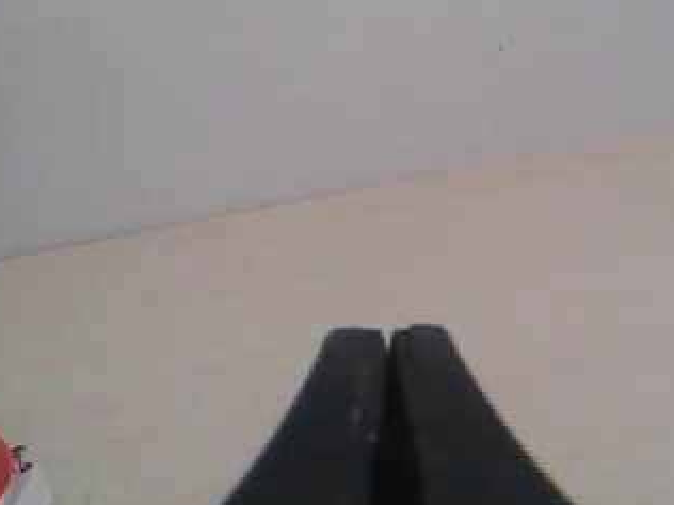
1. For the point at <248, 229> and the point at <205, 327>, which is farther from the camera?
point at <248, 229>
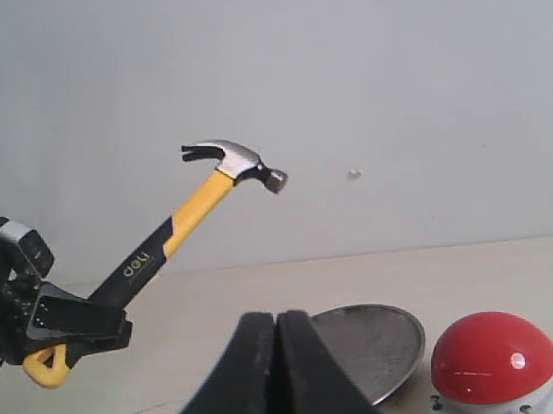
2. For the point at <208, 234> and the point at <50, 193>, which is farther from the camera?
point at <50, 193>
